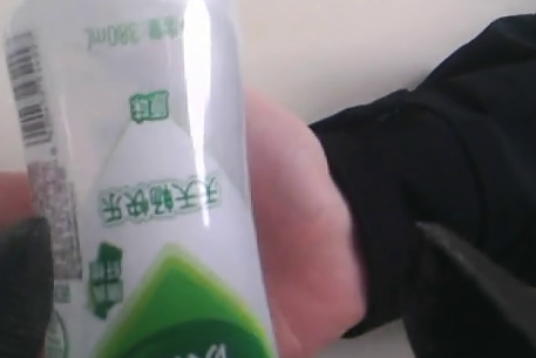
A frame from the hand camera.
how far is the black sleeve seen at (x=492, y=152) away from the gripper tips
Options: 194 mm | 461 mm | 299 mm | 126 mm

126 mm

